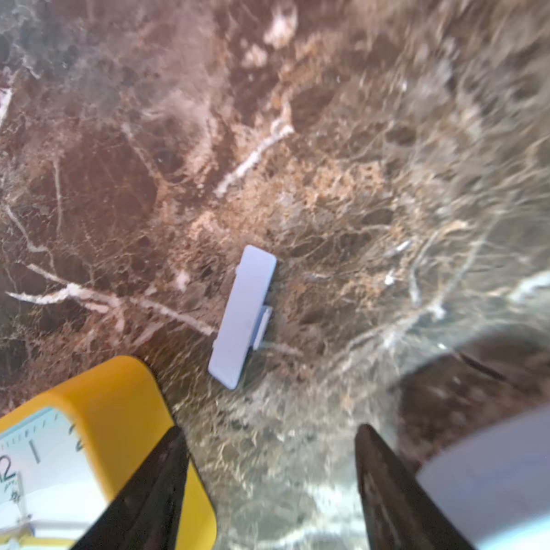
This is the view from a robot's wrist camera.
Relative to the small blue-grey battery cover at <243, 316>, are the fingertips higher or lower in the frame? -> Lower
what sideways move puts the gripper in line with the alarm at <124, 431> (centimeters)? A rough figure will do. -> Left by 6 centimeters
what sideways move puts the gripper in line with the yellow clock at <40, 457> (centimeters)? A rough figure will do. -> Left by 9 centimeters
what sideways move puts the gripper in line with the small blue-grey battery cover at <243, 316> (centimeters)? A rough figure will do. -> Left by 1 centimeter
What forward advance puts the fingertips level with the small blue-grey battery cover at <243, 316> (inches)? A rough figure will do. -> About 2 inches
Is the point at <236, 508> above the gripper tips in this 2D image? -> No
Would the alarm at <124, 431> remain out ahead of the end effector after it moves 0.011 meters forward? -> Yes
